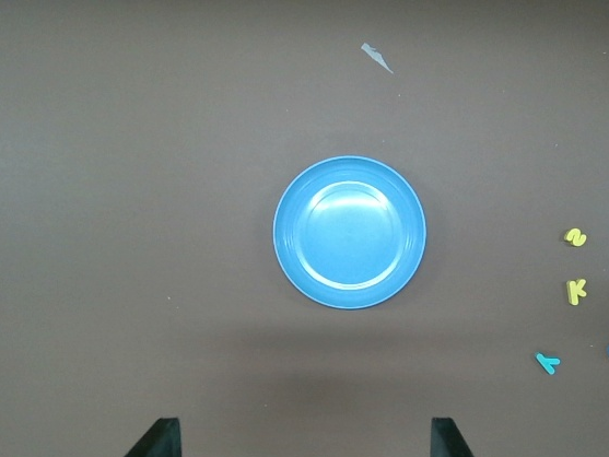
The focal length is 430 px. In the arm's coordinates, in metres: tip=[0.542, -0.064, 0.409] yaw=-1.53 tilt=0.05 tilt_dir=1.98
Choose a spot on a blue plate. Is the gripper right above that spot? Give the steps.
Blue plate: pixel (350, 232)
Going straight down, the gripper lands at: (339, 281)
Error right in the image ~ 0.015 m
Error up in the image ~ 0.065 m
Image right, in the arm's axes = (cos(yaw), sin(yaw)) = (cos(-1.53), sin(-1.53)) = (0.041, -0.999)
Image up, in the arm's axes = (-sin(yaw), cos(yaw)) = (0.999, 0.041)
Move = error right * image right + error up * image up = 0.015 * (0.041, -0.999) + 0.065 * (0.999, 0.041) = (0.066, -0.012) m
New position = tip + move = (0.542, -0.064) + (0.066, -0.012) = (0.608, -0.076) m
Distance to move = sqrt(0.066**2 + (-0.012)**2) = 0.067 m
Lined up (within 0.02 m)? 0.067 >= 0.02, so no
